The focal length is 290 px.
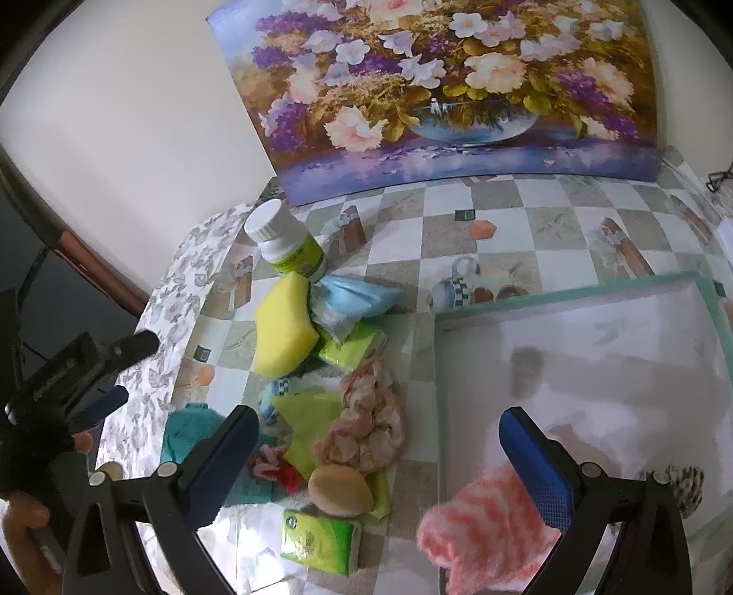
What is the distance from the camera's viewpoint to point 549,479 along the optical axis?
6.0 cm

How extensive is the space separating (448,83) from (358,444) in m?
0.402

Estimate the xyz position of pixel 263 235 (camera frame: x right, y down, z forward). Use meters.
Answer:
(-0.105, -0.065, 0.282)

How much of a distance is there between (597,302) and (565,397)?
0.093 meters

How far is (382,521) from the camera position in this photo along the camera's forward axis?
17.6 cm

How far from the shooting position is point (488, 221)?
302 millimetres

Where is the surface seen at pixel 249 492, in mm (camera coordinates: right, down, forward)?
(-100, 159, 188)

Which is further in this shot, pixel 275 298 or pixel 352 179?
pixel 352 179

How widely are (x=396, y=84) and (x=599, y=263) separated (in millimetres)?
316

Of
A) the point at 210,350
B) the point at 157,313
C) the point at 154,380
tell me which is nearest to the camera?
the point at 210,350

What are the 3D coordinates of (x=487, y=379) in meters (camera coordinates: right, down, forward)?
(0.096, 0.064, 0.211)

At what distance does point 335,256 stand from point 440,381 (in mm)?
213

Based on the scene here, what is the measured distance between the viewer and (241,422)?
0.089 m

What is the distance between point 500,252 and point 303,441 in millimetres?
264

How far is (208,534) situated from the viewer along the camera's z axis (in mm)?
206

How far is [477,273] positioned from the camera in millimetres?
271

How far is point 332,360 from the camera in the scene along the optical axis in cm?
25.3

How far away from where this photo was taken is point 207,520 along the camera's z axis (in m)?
0.057

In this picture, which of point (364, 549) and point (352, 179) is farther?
point (352, 179)

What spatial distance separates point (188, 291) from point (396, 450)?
476 mm

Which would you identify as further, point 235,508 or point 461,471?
point 235,508

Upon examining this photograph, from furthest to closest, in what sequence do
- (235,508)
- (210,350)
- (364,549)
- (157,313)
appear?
(157,313), (210,350), (235,508), (364,549)

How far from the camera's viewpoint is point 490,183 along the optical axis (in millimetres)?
338
